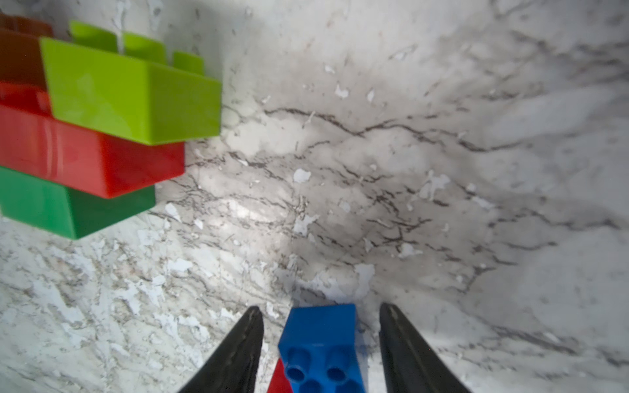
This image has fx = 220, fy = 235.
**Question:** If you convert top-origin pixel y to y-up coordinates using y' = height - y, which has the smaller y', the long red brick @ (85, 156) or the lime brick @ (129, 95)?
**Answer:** the long red brick

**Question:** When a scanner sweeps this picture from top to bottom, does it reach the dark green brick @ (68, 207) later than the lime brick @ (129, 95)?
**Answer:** yes

